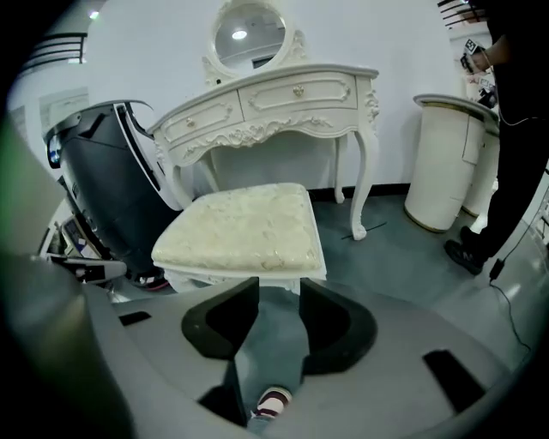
**Question:** Which lies at the greater depth: the point at [176, 267] or the point at [329, 210]?
**Answer:** point at [329, 210]

**Question:** Camera-to-point at [316, 141] range (metres)? Digits only.
**Answer:** 0.77

**Question:** I need to know which of the point at [251, 156] and the point at [295, 109] is farther from the camera.
**Answer:** point at [251, 156]

**Question:** In three-dimensional space, how far apart are the point at [329, 210] and the point at [316, 151] (metres)? Digits only.
**Answer:** 0.41

**Question:** Give the 3D distance separating the point at [295, 109] and the point at [176, 267]. Report lengths in metres. Digits only.
**Answer:** 0.54

